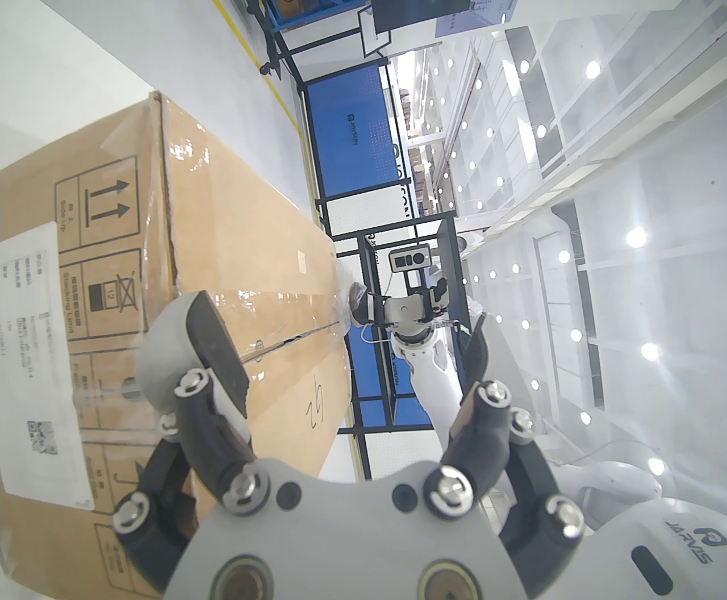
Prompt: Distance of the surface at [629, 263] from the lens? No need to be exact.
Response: It's 394 centimeters away.

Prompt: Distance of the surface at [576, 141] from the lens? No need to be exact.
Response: It's 346 centimeters away.

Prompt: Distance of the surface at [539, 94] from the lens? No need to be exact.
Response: It's 356 centimeters away.

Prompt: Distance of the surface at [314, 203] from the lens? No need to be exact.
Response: It's 328 centimeters away.

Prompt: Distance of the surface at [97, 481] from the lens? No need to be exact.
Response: It's 11 centimeters away.

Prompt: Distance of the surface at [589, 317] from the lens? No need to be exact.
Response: It's 426 centimeters away.

